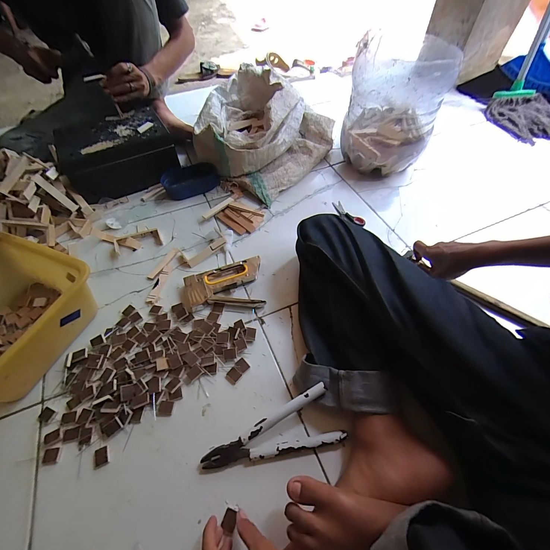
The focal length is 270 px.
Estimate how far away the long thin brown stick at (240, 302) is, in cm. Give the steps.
Edges: (207, 299), (265, 304)
Actual span ≈ 12.1 cm
Apparent span = √((265 − 207)² + (304 − 299)²) = 58 px
Distance = focal length × actual span / apparent span = 270 × 12.1 / 58 = 56.3 cm
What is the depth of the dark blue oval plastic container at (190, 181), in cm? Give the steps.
Edges: (163, 188), (217, 173)
Actual span ≈ 16.3 cm
Apparent span = √((217 − 163)² + (188 − 173)²) = 56 px
Distance = focal length × actual span / apparent span = 270 × 16.3 / 56 = 78.6 cm
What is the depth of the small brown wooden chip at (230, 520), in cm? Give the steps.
Edges: (235, 507), (226, 533)
Actual span ≈ 3.7 cm
Apparent span = √((235 − 226)² + (533 − 507)²) = 28 px
Distance = focal length × actual span / apparent span = 270 × 3.7 / 28 = 35.7 cm
